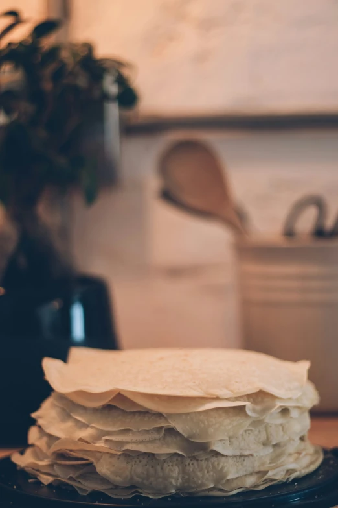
longest dimension the stack of tortilla at (173, 423)
No need to be exact. Answer: 19 centimetres
How much distance separates the camera from the stack of tortilla at (173, 423)? No need to be exact. Answer: 58 centimetres
If you measured the top tortilla at (177, 373) with a tape, what would you get along its longest side? No need to be exact. Answer: 19 centimetres
Before the grasp: does the wooden spoon at (198, 183) fit within a 9 centimetres grip aperture? (yes/no) Answer: yes
For the wooden spoon at (198, 183) and the top tortilla at (177, 373), whose distance to the camera is larger? Answer: the wooden spoon
